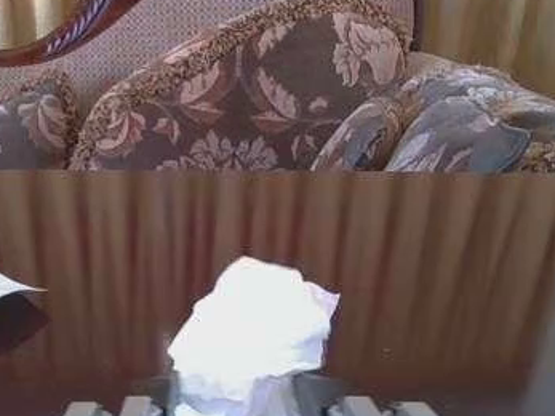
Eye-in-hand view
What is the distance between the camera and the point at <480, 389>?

approx. 252 millimeters

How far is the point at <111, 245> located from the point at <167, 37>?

approx. 1232 millimeters

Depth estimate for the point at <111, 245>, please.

approx. 344 millimeters

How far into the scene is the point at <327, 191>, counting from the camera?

approx. 445 millimeters

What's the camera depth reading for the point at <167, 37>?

approx. 1488 millimeters

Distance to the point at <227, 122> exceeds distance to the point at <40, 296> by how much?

approx. 1060 millimeters

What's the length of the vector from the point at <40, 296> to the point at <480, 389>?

approx. 198 millimeters

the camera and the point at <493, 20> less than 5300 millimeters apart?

yes

